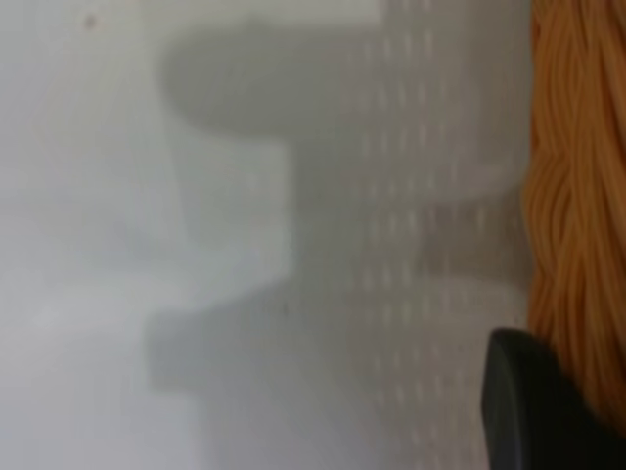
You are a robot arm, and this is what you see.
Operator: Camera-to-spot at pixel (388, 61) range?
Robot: 177 mm.
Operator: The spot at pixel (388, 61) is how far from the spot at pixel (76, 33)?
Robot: 90 mm.
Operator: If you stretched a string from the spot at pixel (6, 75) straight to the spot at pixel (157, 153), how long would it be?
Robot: 48 mm.
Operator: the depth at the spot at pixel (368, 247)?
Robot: 186 mm.
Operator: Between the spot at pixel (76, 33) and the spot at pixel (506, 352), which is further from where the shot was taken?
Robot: The spot at pixel (76, 33).
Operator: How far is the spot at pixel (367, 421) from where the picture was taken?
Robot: 197 mm.
